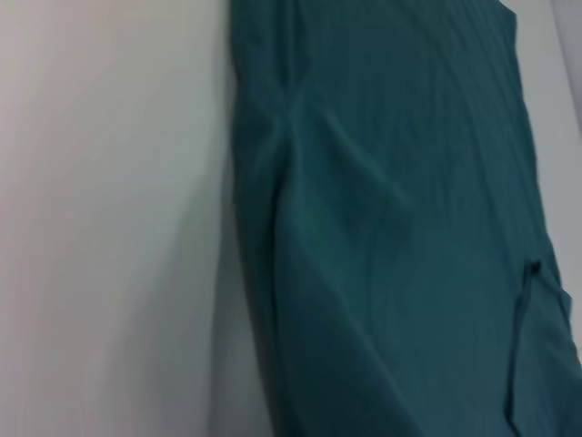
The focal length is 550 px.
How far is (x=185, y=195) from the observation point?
8.53 inches

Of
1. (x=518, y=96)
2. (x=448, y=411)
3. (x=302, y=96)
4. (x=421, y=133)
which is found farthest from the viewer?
(x=518, y=96)

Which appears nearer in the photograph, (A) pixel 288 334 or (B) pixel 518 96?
(A) pixel 288 334

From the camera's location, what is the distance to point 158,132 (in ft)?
0.70

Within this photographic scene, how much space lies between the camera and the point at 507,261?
19.25 inches

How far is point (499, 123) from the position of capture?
1.923 ft

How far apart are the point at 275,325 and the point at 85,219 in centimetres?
9.1

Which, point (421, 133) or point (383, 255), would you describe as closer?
point (383, 255)

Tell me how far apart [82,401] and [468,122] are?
43.5 centimetres

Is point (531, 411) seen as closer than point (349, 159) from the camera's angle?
No

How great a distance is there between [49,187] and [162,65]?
78mm

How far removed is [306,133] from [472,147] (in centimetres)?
26.9

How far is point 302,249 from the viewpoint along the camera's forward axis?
0.24 metres

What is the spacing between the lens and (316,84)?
1.001 feet

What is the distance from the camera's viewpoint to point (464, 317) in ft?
1.27

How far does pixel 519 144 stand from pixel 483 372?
0.33 metres

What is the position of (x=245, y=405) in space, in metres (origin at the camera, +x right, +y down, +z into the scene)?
(-0.015, 0.070, 0.213)

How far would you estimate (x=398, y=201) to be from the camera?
0.31 meters

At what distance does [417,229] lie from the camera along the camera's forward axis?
36.6cm

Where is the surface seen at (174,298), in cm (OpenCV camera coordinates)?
(-4.0, 2.7, 19.9)

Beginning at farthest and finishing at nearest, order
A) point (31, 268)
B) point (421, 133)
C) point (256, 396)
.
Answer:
point (421, 133), point (256, 396), point (31, 268)

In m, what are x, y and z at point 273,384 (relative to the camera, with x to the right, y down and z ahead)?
(-0.005, 0.066, 0.226)

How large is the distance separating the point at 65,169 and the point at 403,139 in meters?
0.26
